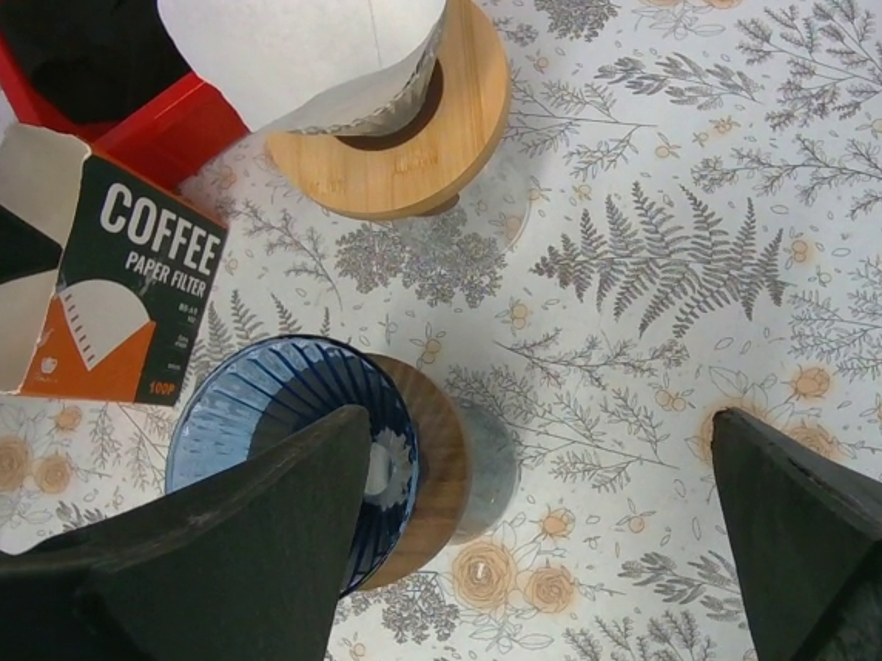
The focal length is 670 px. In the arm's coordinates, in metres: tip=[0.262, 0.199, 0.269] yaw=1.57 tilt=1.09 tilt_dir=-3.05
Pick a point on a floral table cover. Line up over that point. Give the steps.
Floral table cover: at (847, 157)
Where the gripper would land: (618, 458)
Gap right in the picture ≈ 0.147 m
Gap up in the picture ≈ 0.183 m
Picture right, in the arm's axes = (cos(yaw), sin(yaw)) = (cos(1.57), sin(1.57)) = (0.001, 1.000)
Picture up, in the arm's axes = (-sin(yaw), cos(yaw)) = (-1.000, 0.001)
Move = gap right · picture right + gap up · picture up = 0.147 · (0.001, 1.000) + 0.183 · (-1.000, 0.001) = (-0.183, 0.147) m
Target = tip + move = (0.262, 0.199) + (-0.183, 0.147) = (0.079, 0.346) m
Length of the move = √((-0.183)² + 0.147²) = 0.235 m
Lined up to begin with (within 0.02 m)? 0.235 ≥ 0.02, so no
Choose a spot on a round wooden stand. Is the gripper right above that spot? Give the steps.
Round wooden stand: at (384, 179)
Where the gripper would land: (618, 458)
Gap right in the picture ≈ -0.092 m
Gap up in the picture ≈ 0.120 m
Picture right, in the arm's axes = (cos(yaw), sin(yaw)) = (cos(1.57), sin(1.57)) = (0.001, 1.000)
Picture up, in the arm's axes = (-sin(yaw), cos(yaw)) = (-1.000, 0.001)
Move = gap right · picture right + gap up · picture up = -0.092 · (0.001, 1.000) + 0.120 · (-1.000, 0.001) = (-0.120, -0.092) m
Target = tip + move = (0.262, 0.199) + (-0.120, -0.092) = (0.142, 0.107) m
Length of the move = √((-0.120)² + (-0.092)²) = 0.151 m
Lined up (within 0.02 m)? 0.151 ≥ 0.02, so no
